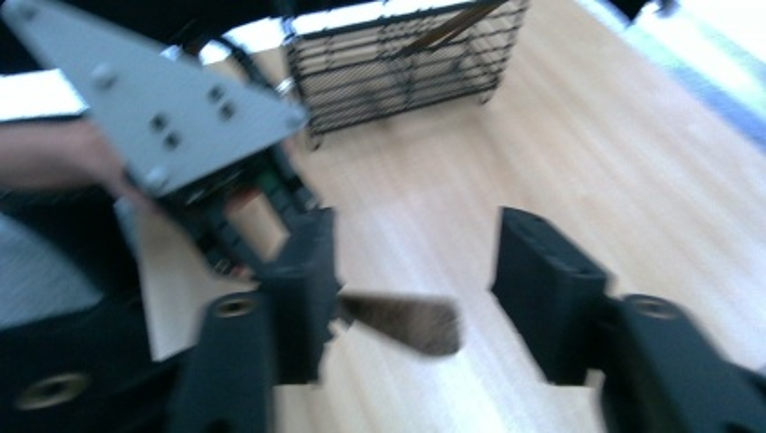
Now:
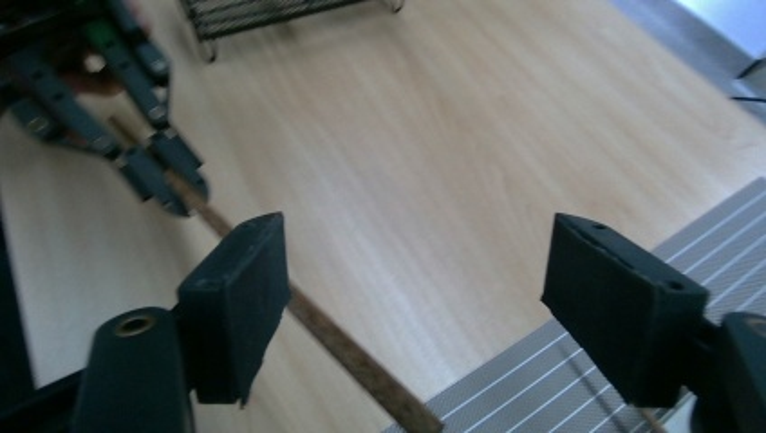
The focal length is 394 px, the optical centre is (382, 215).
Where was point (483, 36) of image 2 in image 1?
[566, 131]
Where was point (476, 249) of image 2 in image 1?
hidden
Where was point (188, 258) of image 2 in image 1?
hidden
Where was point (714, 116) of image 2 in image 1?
out of view
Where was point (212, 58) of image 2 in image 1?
[316, 146]
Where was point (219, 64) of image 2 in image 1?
[321, 151]
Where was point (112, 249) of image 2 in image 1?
hidden
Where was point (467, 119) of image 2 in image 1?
[550, 219]
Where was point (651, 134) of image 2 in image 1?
[741, 243]
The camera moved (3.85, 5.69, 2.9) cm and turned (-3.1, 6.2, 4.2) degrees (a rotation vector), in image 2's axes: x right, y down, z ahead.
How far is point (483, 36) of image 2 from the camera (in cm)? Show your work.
Match in image 1: (566, 131)
Lens distortion: small
With the camera's turn undone = (566, 131) rotated by (3.1, -6.2, -4.2) degrees = (511, 101)
Shift in y = 101 - 36 = 65 px
Pixels from centre = 101 - 215 = -114 px
Depth = (focal length * move down - pixels from centre * move ahead) / shift = (394 * 5.69 - (-114) * 2.9) / 65 = (2241.86 - (-330.6)) / 65 = 2572.46 / 65 = 39.6 cm
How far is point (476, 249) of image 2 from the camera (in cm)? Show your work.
Match in image 1: hidden, so can't triangulate
Estimated depth ~ 28.2 cm
